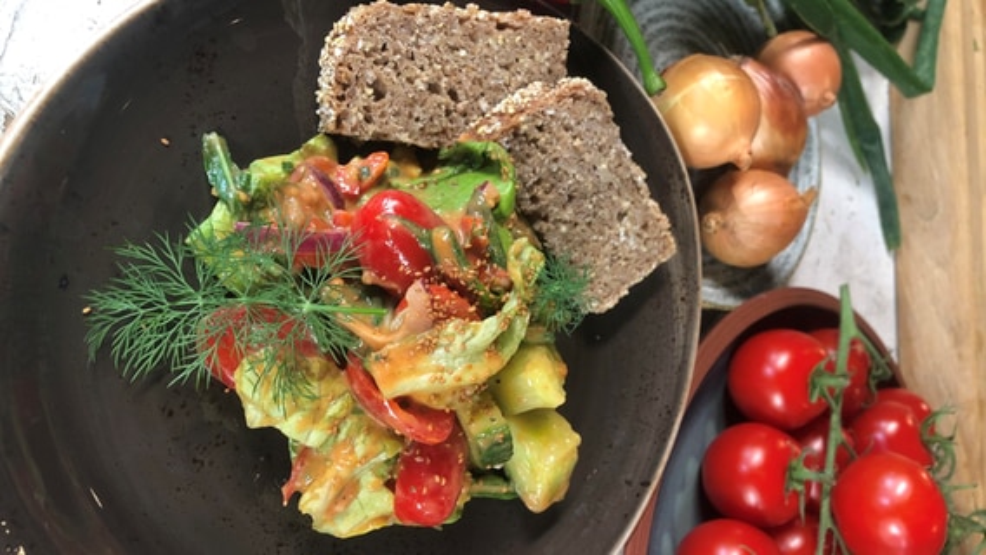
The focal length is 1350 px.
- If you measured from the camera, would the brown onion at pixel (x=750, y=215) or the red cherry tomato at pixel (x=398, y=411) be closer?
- The red cherry tomato.
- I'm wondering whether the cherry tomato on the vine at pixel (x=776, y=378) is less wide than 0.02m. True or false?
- False.
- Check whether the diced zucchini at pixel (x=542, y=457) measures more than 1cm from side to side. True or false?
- True.
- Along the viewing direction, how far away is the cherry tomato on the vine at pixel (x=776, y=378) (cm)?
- 55.0cm.
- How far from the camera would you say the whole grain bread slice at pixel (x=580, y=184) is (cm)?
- 49.1cm.
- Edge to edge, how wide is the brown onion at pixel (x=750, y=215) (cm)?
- 4.9cm.
